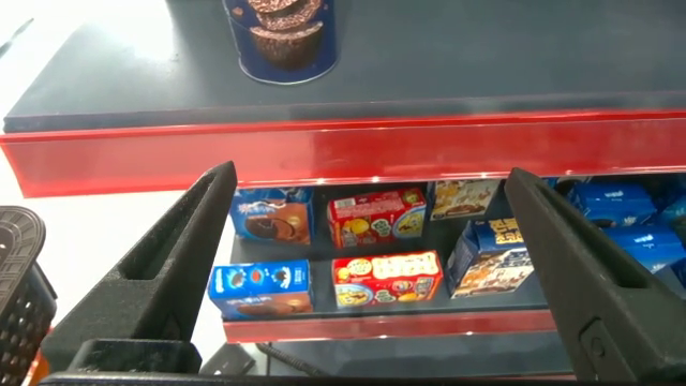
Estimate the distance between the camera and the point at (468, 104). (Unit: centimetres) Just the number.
20.9
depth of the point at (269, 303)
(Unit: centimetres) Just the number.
49.4
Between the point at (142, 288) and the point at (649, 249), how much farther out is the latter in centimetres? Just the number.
39.2
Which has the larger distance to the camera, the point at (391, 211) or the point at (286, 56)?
point at (391, 211)
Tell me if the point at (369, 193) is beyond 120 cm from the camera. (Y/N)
N
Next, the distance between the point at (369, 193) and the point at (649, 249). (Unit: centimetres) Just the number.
39.0
